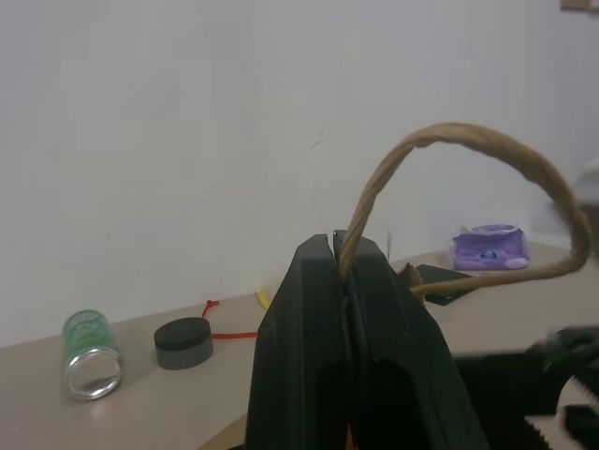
Input: What's the distance from my viewpoint to point [270, 189]?
Output: Approximately 607mm.
Input: Which of these two is further from the camera: point [241, 150], point [416, 302]?
Output: Point [241, 150].
Input: Which is nearer to us in this shot, point [163, 185] or point [478, 234]?
Output: Point [163, 185].
Input: Guess how far point [183, 170] is from the lens.
Output: Approximately 554mm.
Input: What is the true 3D distance from point [270, 189] to point [478, 234]?
Output: Approximately 371mm.
Input: From the camera, how far is point [2, 292]?
Output: Approximately 490mm.
Input: Measure how far point [183, 170] and point [416, 302] are from each other.
Output: Approximately 535mm.
